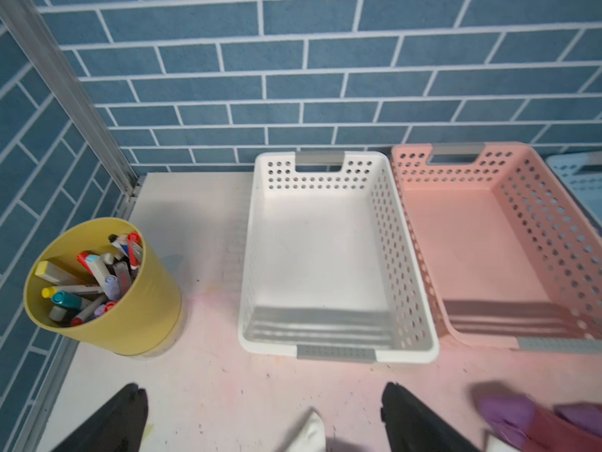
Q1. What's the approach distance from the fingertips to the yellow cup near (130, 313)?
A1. 12.6 centimeters more.

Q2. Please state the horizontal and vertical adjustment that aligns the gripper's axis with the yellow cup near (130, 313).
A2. The gripper should go 12.9 centimeters left and 7.9 centimeters down.

